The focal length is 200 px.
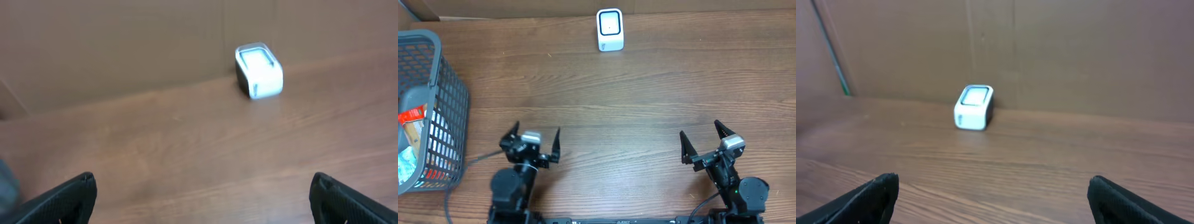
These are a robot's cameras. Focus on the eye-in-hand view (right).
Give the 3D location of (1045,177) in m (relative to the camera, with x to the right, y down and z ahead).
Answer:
(0.099, 0.124, 0.379)

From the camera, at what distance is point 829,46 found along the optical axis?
892mm

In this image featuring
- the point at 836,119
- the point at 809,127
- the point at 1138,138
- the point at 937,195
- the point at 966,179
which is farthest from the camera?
the point at 836,119

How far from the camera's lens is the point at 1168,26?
0.45 meters

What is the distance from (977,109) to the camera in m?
0.54

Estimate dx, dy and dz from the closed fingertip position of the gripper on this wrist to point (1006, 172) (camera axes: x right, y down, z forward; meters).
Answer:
(0.026, 0.086, 0.302)

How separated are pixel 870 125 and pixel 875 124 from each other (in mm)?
14

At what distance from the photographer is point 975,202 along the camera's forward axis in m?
0.34

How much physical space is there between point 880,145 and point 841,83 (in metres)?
0.68

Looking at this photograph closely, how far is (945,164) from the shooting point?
43.0cm

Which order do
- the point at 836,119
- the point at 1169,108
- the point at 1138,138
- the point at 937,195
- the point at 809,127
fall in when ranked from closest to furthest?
the point at 937,195, the point at 1138,138, the point at 1169,108, the point at 809,127, the point at 836,119

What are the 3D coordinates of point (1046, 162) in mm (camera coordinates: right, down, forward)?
(109, 107, 415)

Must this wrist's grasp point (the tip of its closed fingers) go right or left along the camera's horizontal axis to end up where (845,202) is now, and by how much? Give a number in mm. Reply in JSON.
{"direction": "left", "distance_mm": 47}

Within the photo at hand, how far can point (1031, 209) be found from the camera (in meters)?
0.32

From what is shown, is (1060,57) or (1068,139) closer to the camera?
(1068,139)

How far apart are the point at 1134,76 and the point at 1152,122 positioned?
132 millimetres

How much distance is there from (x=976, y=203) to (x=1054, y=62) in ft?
1.40

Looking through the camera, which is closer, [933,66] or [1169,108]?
[1169,108]

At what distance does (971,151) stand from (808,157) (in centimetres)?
40.5

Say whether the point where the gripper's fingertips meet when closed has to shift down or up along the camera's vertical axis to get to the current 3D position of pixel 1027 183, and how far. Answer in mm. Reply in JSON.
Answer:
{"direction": "down", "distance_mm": 97}

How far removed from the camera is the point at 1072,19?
0.51 metres

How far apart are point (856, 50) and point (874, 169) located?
637 mm

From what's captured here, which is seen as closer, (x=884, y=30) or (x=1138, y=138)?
(x=1138, y=138)

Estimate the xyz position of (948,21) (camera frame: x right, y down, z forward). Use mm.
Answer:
(-141, -285, 635)

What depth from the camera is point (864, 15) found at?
2.456 feet

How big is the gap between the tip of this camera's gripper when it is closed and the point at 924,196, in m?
0.31

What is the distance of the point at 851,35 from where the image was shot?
815 millimetres
